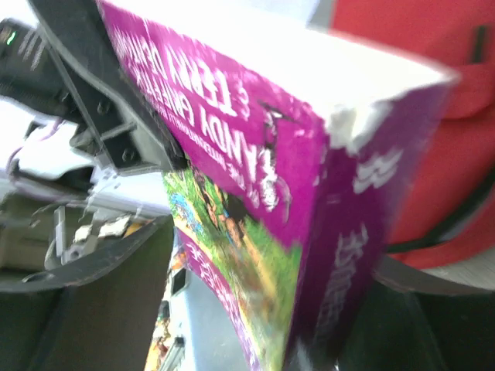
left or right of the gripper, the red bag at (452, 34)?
right
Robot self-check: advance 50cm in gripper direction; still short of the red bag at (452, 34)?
no
